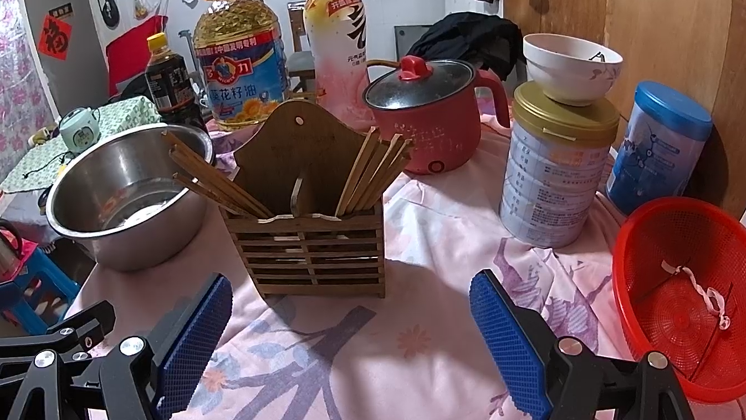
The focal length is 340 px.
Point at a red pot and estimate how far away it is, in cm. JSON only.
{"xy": [423, 100], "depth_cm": 42.2}
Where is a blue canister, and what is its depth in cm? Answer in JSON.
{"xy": [644, 161], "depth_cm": 32.2}
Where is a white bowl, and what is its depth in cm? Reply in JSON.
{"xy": [567, 68], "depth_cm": 26.1}
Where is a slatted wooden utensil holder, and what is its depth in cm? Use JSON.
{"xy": [296, 163], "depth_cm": 32.2}
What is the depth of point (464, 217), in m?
0.43
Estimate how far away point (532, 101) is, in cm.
31.7
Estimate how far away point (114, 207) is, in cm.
47.7
